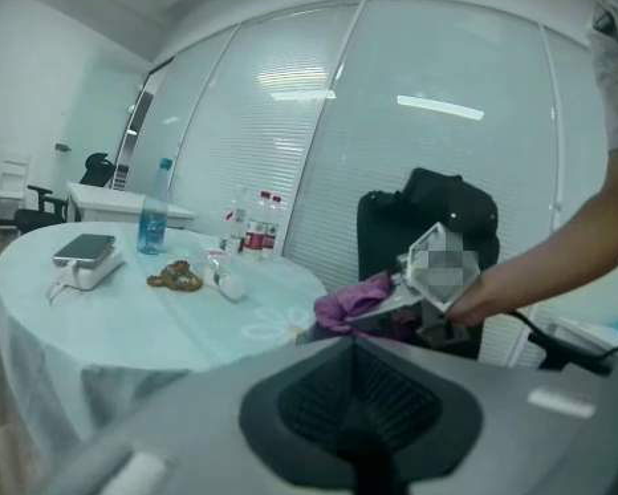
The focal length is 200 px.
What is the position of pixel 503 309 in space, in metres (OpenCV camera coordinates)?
(0.237, 0.083, 0.174)

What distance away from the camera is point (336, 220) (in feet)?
2.731

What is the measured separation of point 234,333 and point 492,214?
72.3 cm

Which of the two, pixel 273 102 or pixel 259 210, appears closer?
pixel 259 210

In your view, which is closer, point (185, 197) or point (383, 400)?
point (383, 400)

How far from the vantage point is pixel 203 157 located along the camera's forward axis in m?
1.217

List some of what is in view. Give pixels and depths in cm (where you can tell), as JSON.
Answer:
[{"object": "table", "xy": [139, 313]}, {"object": "cloth", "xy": [356, 303], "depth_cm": 26.5}, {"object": "chair backrest", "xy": [450, 198], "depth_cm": 49.6}, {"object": "water bottle", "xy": [153, 222]}]

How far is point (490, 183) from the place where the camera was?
1.850ft

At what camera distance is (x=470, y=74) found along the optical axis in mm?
541

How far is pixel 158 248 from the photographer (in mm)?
475

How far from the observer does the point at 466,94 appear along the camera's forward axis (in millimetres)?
565

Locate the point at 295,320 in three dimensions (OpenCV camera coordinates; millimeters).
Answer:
(-26, 125, 337)

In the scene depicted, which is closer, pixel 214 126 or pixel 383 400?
pixel 383 400

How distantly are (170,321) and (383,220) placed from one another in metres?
0.539

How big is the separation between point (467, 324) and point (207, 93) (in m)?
1.936

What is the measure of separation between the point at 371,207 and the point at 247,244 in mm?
420

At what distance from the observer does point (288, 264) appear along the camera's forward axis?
72.2 centimetres

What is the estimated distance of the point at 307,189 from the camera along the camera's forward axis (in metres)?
0.889
